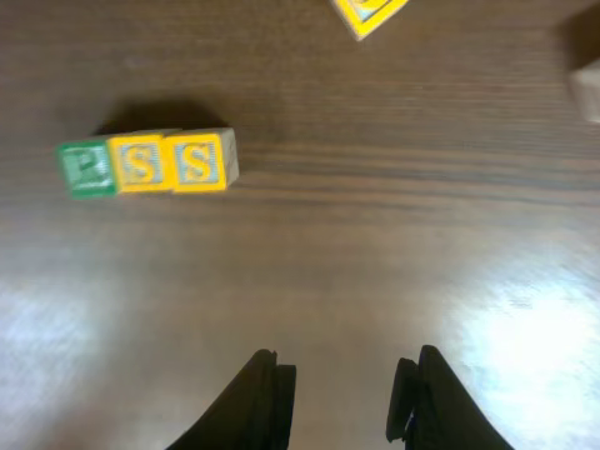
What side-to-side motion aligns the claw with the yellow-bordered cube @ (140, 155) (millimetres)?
96 mm to the left.
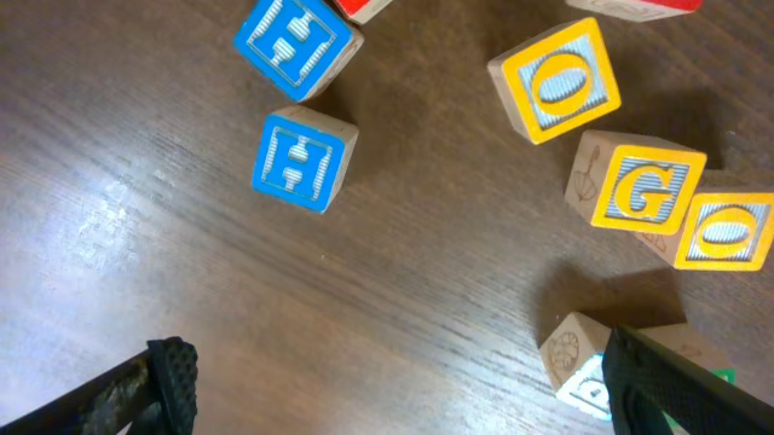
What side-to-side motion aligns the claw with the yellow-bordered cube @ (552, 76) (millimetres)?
54 mm to the right.
